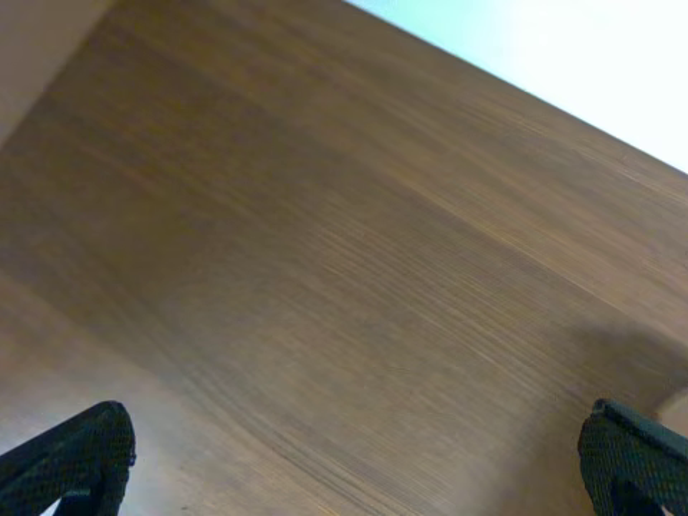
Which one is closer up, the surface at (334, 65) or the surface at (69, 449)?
the surface at (69, 449)
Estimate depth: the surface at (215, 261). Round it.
45 centimetres
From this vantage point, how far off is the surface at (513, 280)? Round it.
42 centimetres
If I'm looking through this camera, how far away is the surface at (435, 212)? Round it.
44 centimetres
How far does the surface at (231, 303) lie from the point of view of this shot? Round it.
44 centimetres
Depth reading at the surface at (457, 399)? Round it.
41 centimetres
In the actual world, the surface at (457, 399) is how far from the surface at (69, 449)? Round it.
37 centimetres
